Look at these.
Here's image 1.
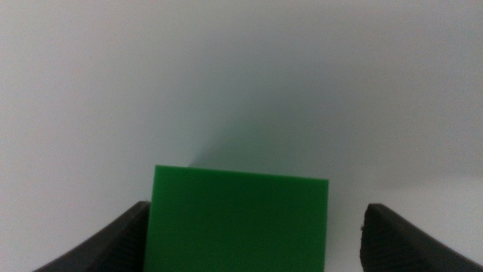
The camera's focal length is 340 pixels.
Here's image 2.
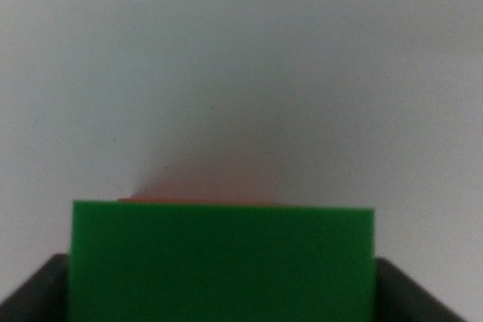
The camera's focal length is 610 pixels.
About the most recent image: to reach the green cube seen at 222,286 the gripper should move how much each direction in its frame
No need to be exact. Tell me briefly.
0 cm to the right, 2 cm up and 2 cm back.
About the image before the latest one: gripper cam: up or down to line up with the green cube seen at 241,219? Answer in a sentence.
The gripper should go up.
